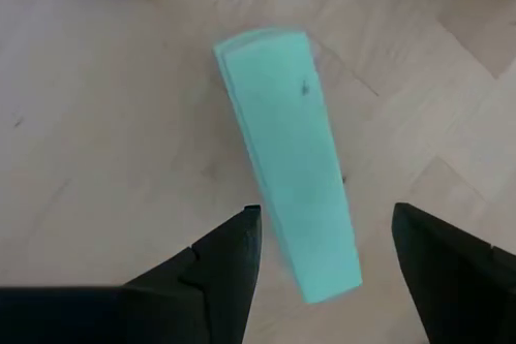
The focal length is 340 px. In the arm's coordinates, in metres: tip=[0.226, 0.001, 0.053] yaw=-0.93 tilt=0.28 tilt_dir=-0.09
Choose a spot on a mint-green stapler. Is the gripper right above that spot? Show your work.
Mint-green stapler: at (287, 158)
Spot straight below the gripper: (312, 201)
Error right in the image ≈ -0.010 m
Error up in the image ≈ 0.018 m
Image right, in the arm's axes = (cos(yaw), sin(yaw)) = (cos(-0.93), sin(-0.93)) = (0.598, -0.802)
Image up, in the arm's axes = (-sin(yaw), cos(yaw)) = (0.802, 0.598)
Move = error right · image right + error up · image up = -0.010 · (0.598, -0.802) + 0.018 · (0.802, 0.598) = (0.008, 0.019) m
Target = tip + move = (0.226, 0.001) + (0.008, 0.019) = (0.234, 0.020) m
Length of the move = √(0.008² + 0.019²) = 0.021 m
Lined up (within 0.02 m)? 0.021 ≥ 0.02, so no
